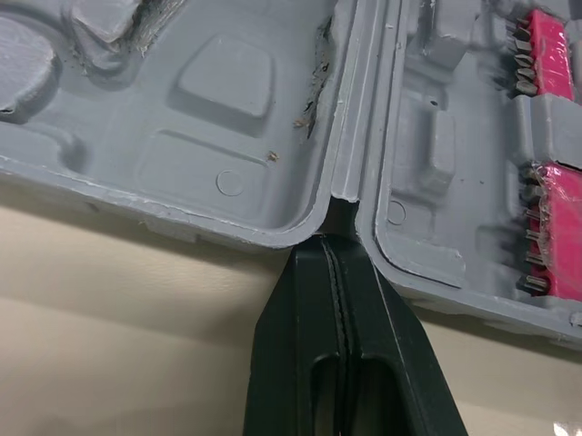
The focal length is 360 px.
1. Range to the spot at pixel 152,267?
0.087 metres
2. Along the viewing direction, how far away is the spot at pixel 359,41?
0.104 metres
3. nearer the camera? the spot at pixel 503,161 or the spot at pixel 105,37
the spot at pixel 105,37
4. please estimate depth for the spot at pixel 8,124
0.076 metres
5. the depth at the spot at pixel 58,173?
0.074 metres
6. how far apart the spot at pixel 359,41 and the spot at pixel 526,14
0.099 metres
